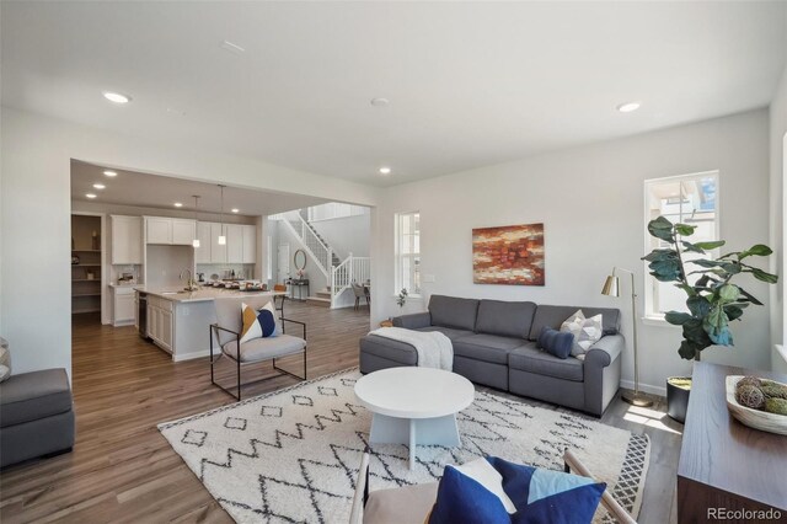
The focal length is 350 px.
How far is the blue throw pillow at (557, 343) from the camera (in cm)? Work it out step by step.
Endpoints: (537, 339), (573, 347)
Physical span: about 34.6 cm
Apparent span = sqrt((573 - 537)^2 + (347 - 339)^2) = 37 px
Depth = focal length * physical span / apparent span = 350 * 34.6 / 37 = 327.3 cm
